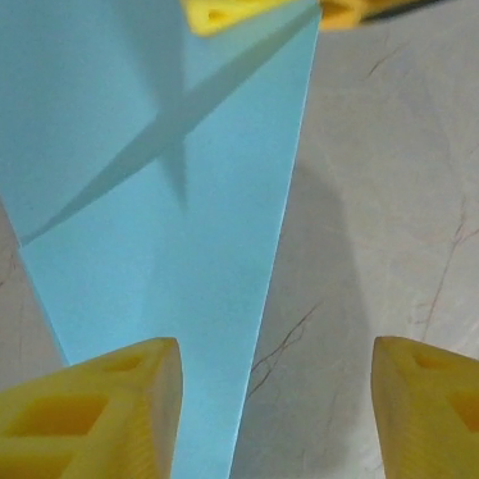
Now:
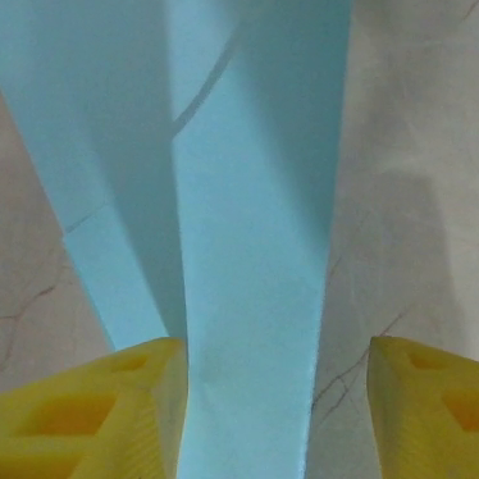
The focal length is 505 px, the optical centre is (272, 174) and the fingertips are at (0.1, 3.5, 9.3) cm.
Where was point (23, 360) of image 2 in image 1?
out of view
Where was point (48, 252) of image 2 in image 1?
out of view
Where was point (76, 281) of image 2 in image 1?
[26, 277]
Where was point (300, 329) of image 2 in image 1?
[247, 327]
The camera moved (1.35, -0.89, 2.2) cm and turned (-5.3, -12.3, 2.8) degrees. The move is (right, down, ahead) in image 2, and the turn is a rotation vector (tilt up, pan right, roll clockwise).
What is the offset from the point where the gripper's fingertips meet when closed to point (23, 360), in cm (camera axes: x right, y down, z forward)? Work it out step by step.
Match in image 1: out of view, so can't triangulate
Depth ≈ 11.8 cm
Right of the camera = (x − centre x) × depth / focal length = (23 − 272) × 11.8 / 505 = -5.8 cm
Down from the camera = (y − centre y) × depth / focal length = (360 − 174) × 11.8 / 505 = 4.3 cm
Offset = (right, down, depth) − fingertips = (-5.8, 4.3, 11.8) − (0.1, 3.5, 9.3) = (-5.9, 0.8, 2.5) cm
Between the fingers? no
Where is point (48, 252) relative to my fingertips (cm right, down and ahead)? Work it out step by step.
Match in image 1: out of view, so can't triangulate
Depth ≈ 12.1 cm
Right of the camera = (x − centre x) × depth / focal length = (48 − 272) × 12.1 / 505 = -5.4 cm
Down from the camera = (y − centre y) × depth / focal length = (252 − 174) × 12.1 / 505 = 1.9 cm
Offset = (right, down, depth) − fingertips = (-5.4, 1.9, 12.1) − (0.1, 3.5, 9.3) = (-5.5, -1.6, 2.8) cm
Between the fingers? no
